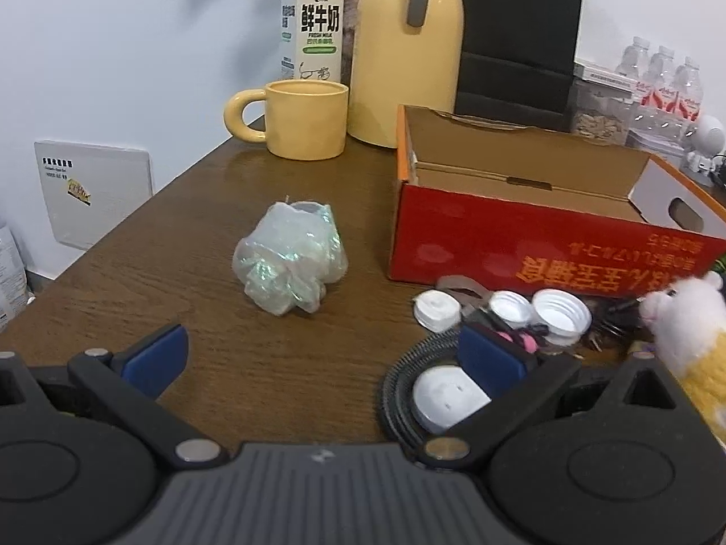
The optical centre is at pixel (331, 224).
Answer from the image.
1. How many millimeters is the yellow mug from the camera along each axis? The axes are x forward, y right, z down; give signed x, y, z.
(444, -19, -116)
